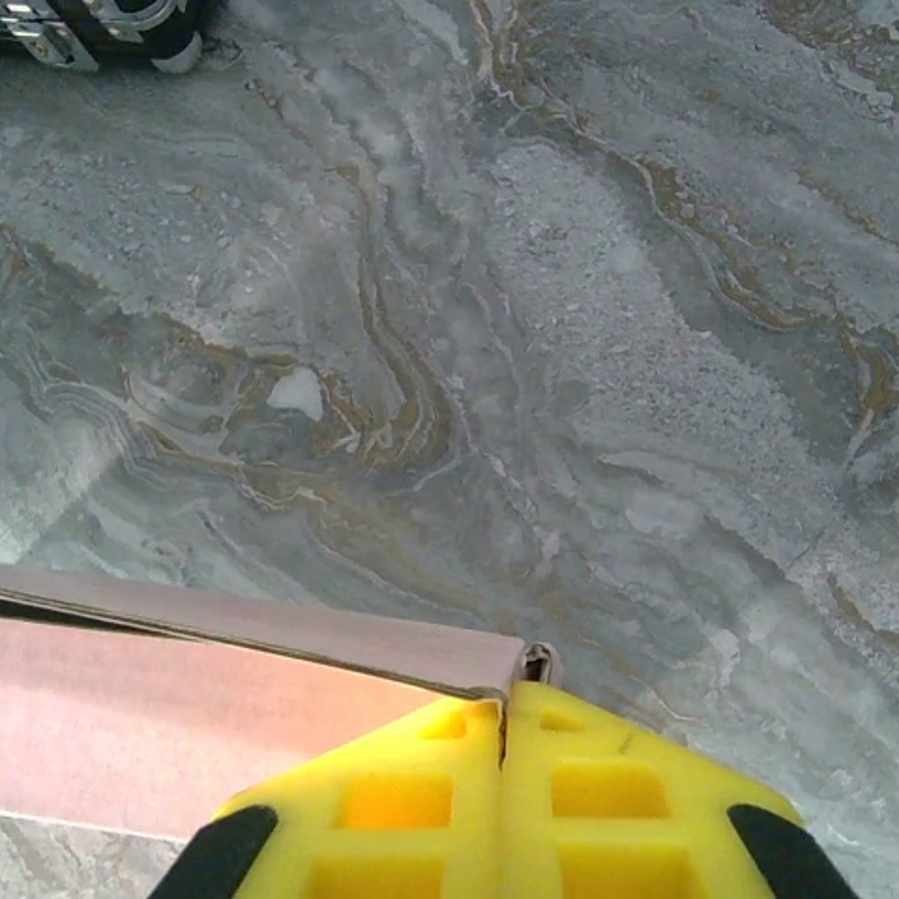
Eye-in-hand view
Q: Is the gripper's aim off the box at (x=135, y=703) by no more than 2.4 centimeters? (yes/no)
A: No.
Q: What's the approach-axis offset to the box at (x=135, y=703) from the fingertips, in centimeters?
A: 1.4 centimeters.
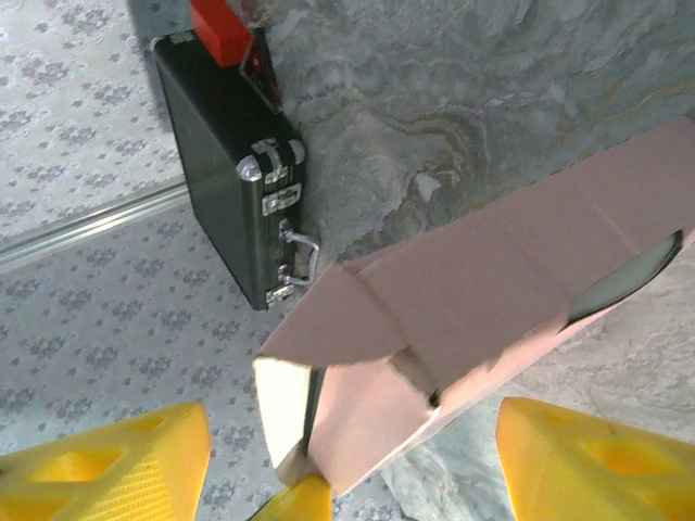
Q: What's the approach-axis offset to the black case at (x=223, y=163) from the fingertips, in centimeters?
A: 32.2 centimeters.
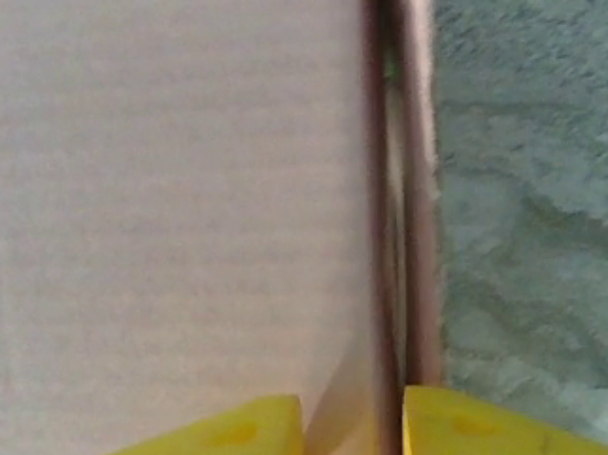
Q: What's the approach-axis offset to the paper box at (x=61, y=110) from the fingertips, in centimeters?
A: 3.1 centimeters.
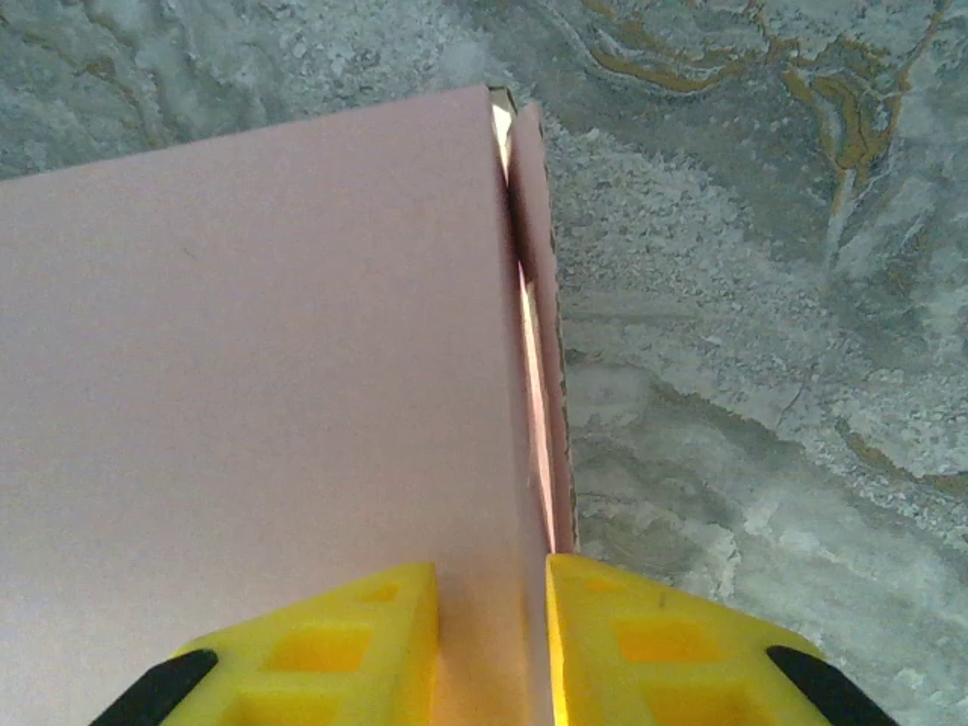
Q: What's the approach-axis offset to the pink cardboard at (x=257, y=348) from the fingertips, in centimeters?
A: 3.3 centimeters.
